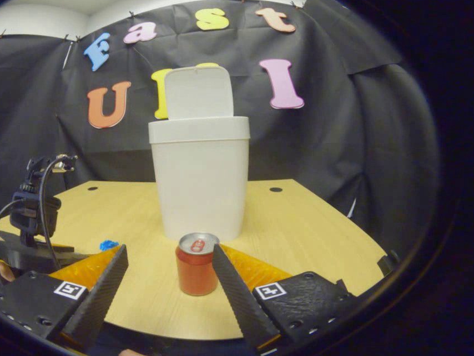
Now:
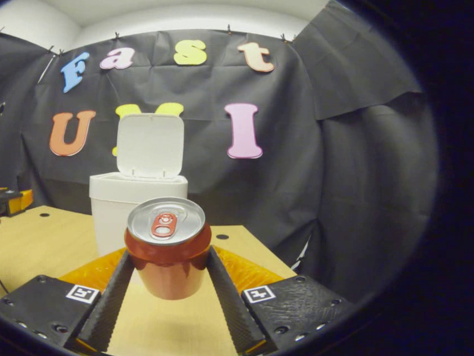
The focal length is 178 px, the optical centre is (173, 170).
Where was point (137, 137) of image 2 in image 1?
[185, 90]
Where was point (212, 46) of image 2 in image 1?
[231, 13]
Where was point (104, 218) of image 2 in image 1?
[168, 163]
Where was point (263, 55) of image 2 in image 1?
[281, 18]
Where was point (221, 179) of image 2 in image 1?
[268, 132]
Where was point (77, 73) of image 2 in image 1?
[103, 52]
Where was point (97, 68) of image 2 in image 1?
[122, 44]
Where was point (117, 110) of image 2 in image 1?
[153, 76]
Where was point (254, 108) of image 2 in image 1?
[287, 63]
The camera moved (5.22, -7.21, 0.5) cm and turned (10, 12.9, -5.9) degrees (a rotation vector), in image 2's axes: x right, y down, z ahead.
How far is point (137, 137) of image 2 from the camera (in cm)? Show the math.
Match in image 1: (185, 90)
Lens distortion: too large to triangulate
Depth by eye: about 50.1 cm
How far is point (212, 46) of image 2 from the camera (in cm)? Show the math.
Match in image 1: (231, 13)
Lens distortion: too large to triangulate
Depth by eye: about 80.1 cm
